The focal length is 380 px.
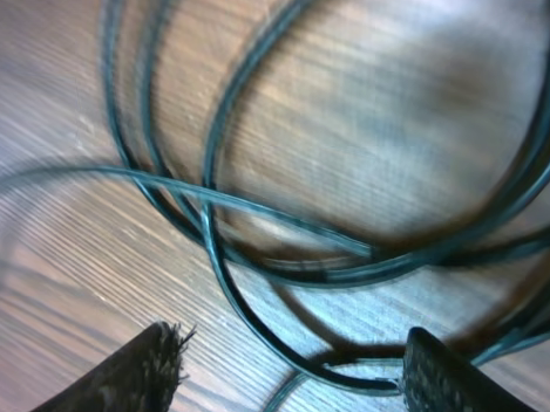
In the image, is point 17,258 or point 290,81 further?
point 17,258

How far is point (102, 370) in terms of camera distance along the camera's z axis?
0.07 m

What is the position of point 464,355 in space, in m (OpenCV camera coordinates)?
(0.059, 0.047, 0.115)

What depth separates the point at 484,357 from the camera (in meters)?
0.11

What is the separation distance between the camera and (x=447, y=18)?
0.320 feet

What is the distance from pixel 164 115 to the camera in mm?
145

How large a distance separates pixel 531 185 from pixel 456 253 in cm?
2.7

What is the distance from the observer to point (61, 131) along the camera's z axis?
0.564 ft

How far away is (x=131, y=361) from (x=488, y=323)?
9.8 centimetres

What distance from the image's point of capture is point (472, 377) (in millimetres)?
66

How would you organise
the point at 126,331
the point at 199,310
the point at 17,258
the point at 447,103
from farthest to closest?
the point at 17,258
the point at 126,331
the point at 199,310
the point at 447,103

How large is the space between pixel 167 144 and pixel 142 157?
0.55 inches

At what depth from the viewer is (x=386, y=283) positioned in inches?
4.78

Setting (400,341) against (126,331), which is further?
(126,331)

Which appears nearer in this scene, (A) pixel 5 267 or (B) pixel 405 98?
(B) pixel 405 98

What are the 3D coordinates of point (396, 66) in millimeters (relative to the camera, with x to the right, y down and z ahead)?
(35, -40, 106)

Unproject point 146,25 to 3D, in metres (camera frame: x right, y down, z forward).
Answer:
(-0.046, -0.066, 0.140)

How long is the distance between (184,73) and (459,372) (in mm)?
124

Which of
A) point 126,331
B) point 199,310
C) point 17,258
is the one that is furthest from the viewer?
point 17,258

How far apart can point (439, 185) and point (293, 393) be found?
98 millimetres

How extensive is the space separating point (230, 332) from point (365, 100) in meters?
0.10

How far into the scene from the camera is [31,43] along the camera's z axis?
0.17 meters

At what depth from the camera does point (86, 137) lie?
0.544 feet
